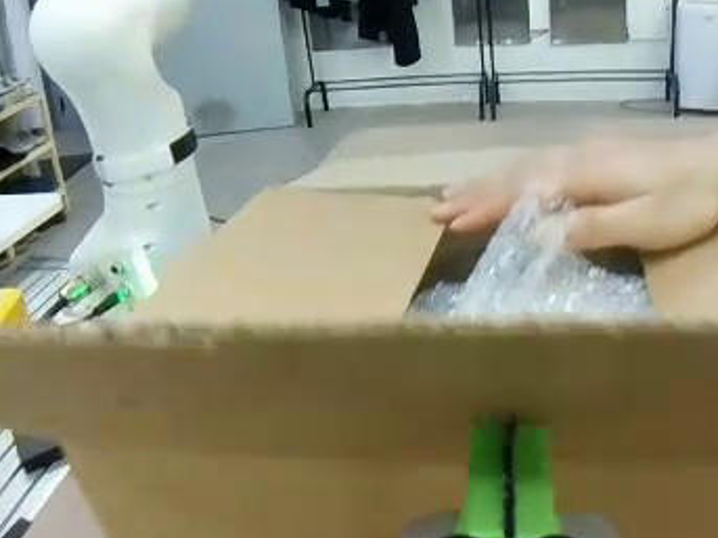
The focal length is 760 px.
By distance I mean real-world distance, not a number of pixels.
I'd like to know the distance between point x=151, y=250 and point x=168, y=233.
Approx. 2.6 centimetres

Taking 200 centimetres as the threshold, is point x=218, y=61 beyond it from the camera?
Yes

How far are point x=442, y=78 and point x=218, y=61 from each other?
Approx. 129.2 centimetres

